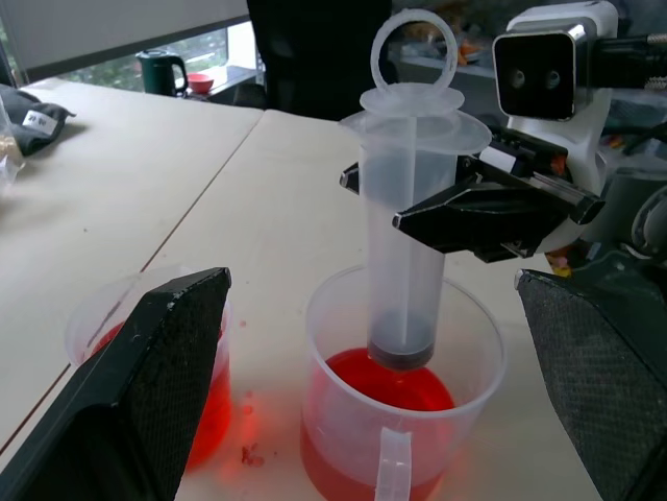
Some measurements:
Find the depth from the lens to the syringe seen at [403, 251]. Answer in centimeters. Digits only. 17
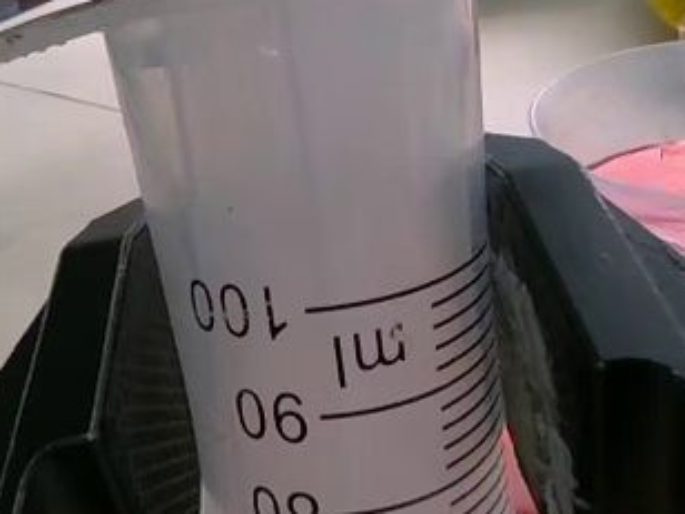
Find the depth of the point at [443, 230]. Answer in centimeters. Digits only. 8
